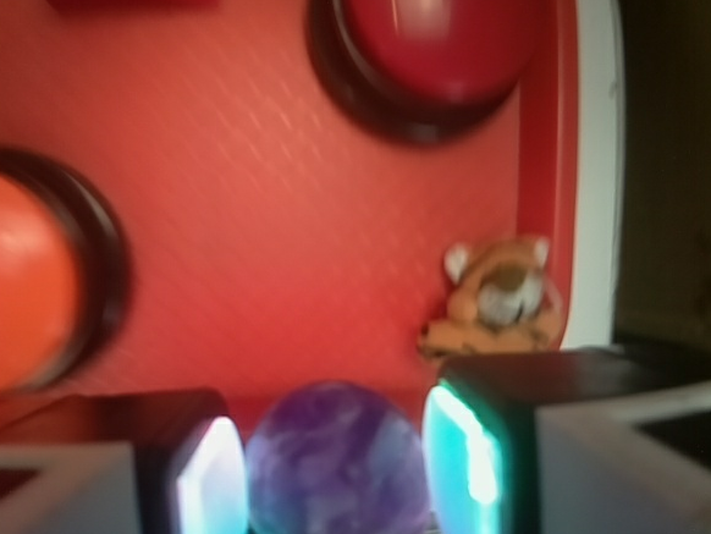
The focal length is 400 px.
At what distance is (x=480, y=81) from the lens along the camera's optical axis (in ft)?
0.445

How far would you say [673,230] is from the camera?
0.196 m

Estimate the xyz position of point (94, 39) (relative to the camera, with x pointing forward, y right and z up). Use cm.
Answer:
(13.5, -9.4, 8.3)

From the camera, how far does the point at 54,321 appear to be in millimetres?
114

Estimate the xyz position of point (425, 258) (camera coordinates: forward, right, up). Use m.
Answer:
(0.168, 0.029, 0.004)

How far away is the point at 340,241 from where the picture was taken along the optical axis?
16.0 cm

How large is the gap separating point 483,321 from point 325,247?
0.216ft

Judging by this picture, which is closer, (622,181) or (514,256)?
(514,256)

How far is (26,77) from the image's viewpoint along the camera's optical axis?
0.130 meters

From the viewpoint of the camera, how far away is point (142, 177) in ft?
0.466

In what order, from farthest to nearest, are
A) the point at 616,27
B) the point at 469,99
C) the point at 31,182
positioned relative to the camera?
the point at 616,27
the point at 469,99
the point at 31,182

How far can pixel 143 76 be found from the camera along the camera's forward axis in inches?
5.48

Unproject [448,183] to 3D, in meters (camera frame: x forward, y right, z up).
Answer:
(0.167, 0.038, 0.034)

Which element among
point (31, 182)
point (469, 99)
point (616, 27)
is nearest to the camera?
point (31, 182)

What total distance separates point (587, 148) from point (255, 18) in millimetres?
153

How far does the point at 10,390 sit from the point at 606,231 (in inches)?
9.72

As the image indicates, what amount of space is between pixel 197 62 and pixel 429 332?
133 mm

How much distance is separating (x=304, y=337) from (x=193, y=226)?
6.0 cm

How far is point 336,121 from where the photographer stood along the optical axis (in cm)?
15.5

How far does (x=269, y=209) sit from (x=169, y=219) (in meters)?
0.037

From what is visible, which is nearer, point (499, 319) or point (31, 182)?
point (31, 182)

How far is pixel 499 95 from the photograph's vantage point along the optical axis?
0.477 feet

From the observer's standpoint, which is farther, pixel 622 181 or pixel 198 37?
pixel 622 181
